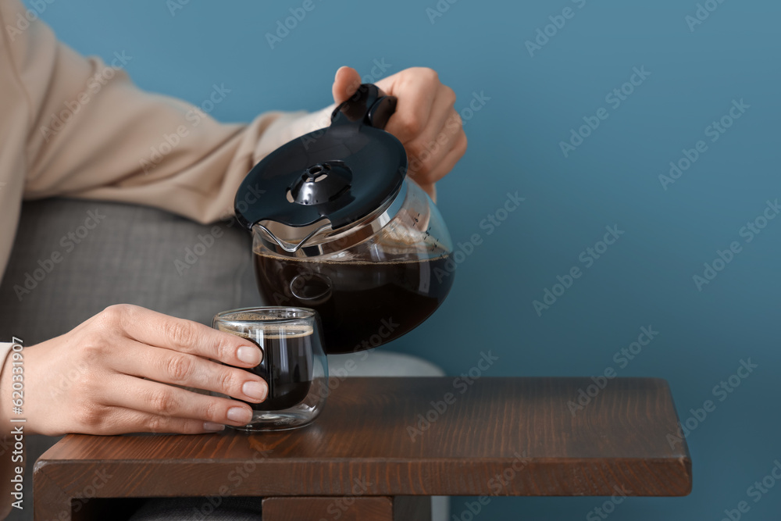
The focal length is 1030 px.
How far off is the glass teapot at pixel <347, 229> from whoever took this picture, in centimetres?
66.4
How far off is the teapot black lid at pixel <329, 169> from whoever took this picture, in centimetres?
67.7
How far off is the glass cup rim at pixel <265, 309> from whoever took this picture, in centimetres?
69.9
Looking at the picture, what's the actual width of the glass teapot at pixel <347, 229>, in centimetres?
15.0
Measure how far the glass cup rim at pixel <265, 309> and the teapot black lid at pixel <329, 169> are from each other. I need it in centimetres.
10.6
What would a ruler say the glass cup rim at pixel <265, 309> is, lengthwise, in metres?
0.070
